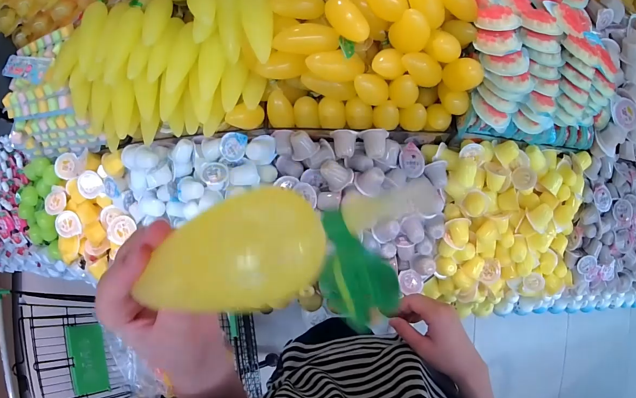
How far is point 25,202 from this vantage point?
1.702 ft

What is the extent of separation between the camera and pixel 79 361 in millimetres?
825

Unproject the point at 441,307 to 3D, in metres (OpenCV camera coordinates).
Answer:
(0.159, 0.130, 0.384)

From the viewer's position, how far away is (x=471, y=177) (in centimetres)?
49.2

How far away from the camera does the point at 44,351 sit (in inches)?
28.44

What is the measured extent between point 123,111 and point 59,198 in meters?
0.274

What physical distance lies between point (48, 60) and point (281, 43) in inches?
16.98

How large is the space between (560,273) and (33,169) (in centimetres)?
111.4

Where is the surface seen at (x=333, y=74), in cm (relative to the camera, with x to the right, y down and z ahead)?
(2.3, -16.2, 41.2)

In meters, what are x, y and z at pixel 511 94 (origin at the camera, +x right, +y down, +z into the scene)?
(0.267, -0.151, 0.386)

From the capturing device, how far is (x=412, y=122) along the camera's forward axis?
0.484 metres

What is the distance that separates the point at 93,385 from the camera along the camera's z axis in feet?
2.752

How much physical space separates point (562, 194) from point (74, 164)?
0.944m

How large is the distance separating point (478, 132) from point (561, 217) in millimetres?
232

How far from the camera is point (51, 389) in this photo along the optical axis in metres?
0.689

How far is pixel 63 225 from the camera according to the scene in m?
0.536

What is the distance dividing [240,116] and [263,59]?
4.00 inches

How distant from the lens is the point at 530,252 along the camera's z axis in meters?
0.499
